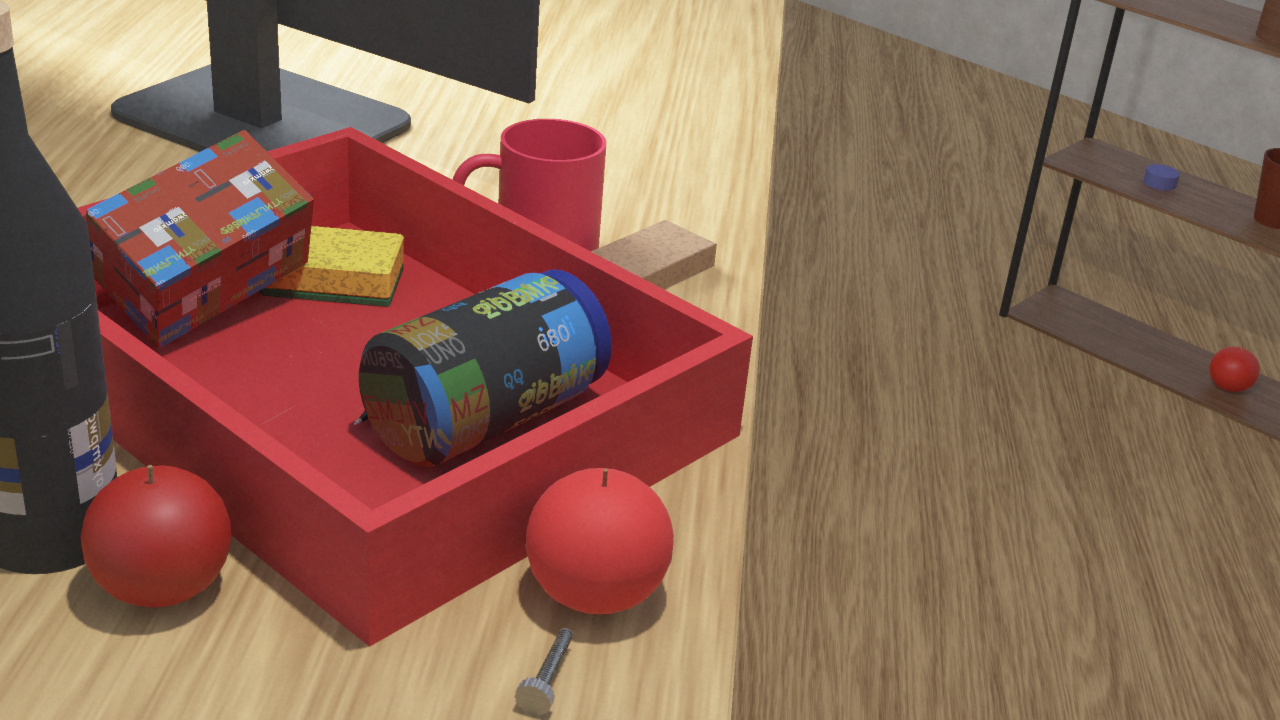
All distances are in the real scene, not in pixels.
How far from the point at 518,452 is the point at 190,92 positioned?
0.699m

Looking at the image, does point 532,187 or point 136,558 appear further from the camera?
point 532,187

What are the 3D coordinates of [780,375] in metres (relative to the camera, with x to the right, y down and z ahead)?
(0.223, 0.025, 2.475)

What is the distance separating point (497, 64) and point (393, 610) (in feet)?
1.734

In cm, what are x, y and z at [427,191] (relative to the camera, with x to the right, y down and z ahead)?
(-15.4, -12.2, 112.7)

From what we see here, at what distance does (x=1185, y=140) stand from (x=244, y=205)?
2874mm

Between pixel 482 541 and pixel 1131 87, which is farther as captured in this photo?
pixel 1131 87

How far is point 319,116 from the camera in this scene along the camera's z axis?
1361 mm

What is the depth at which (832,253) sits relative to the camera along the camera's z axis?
2852 mm

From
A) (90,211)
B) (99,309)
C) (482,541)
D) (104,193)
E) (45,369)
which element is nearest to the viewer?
(45,369)

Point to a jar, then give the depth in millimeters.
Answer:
(483,365), 915 millimeters

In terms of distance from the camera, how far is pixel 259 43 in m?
1.292

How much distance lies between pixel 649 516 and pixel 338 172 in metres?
0.486

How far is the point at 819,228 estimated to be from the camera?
115.60 inches

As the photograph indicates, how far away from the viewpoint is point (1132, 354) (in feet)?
8.557

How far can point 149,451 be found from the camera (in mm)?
917

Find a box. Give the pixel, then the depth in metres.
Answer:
[661, 253], 1.170 metres

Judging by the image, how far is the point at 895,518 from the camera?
217.4 cm

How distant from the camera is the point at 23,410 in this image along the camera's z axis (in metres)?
0.784
